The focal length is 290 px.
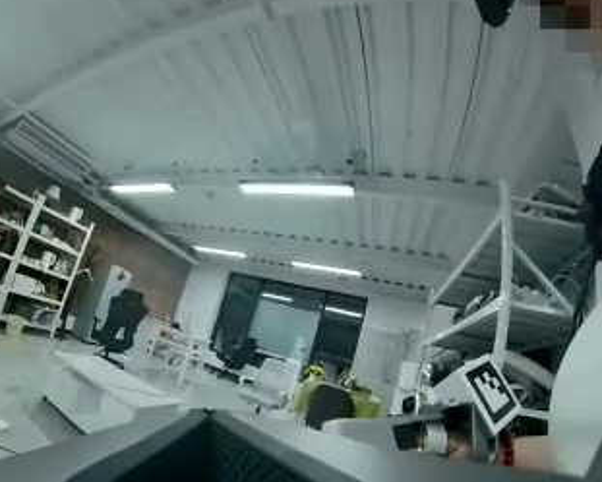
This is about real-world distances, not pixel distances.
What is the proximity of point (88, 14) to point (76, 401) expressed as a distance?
293.4 cm

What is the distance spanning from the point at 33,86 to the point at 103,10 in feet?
5.220

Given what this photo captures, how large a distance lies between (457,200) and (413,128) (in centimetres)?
88.8

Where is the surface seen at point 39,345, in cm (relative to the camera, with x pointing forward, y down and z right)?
(255.6, 131.2, -323.9)

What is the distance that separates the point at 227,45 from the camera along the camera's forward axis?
194.5 centimetres

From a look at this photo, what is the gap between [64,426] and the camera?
126.4 centimetres

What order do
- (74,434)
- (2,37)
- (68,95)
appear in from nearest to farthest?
1. (74,434)
2. (2,37)
3. (68,95)

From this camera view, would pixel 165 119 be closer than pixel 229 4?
No

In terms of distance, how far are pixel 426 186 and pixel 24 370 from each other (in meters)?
4.274

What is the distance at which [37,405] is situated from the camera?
1.310 m

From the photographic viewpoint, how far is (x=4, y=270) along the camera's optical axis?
257.3 cm

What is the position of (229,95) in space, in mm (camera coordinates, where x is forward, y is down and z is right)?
(2430, -1294, -563)

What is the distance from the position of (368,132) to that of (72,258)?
442.9 cm

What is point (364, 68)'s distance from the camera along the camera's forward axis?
2021 millimetres

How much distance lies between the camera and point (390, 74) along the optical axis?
6.622 ft

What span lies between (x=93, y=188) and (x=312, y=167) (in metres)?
3.574

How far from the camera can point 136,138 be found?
10.301 ft

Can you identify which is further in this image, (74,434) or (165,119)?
(165,119)

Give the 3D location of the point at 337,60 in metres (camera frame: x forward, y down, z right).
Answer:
(1.997, -1.255, 0.314)

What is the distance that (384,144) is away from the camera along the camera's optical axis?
2.696 m

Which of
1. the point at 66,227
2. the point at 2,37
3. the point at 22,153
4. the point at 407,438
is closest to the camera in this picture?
the point at 407,438

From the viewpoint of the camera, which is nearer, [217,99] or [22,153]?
[217,99]

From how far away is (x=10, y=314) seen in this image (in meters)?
2.528
